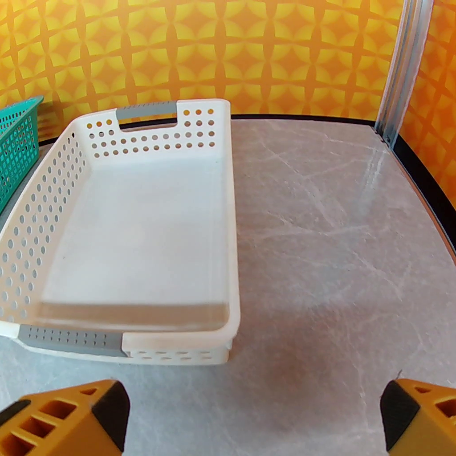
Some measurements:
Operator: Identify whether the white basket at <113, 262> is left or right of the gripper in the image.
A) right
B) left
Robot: B)
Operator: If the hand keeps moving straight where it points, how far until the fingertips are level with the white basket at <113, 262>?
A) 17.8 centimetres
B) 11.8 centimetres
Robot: A)
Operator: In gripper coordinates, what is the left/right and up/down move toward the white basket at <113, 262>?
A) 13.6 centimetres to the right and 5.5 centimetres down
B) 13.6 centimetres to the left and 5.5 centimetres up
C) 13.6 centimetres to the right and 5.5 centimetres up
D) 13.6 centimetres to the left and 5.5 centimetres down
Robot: D)
